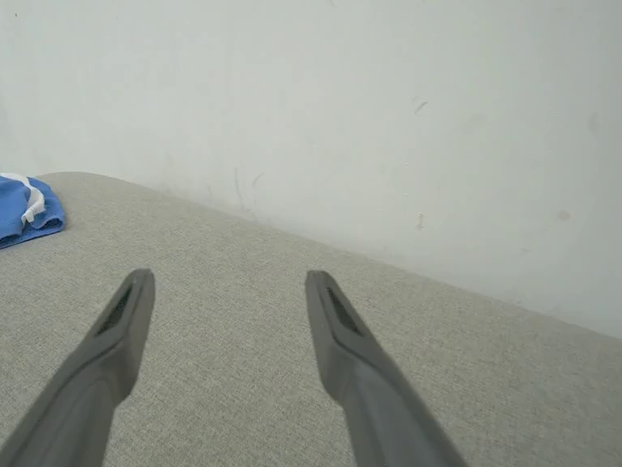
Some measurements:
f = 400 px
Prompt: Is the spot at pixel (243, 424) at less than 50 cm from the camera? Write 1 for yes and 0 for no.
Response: 1

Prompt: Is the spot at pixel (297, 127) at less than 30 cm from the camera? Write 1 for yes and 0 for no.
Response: 0

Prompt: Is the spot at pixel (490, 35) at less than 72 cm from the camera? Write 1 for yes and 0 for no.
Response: 1

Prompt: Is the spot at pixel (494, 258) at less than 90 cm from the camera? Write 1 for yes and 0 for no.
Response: 1

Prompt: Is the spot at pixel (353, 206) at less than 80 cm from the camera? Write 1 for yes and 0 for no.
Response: 1

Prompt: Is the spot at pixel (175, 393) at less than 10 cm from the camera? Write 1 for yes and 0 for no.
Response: 0

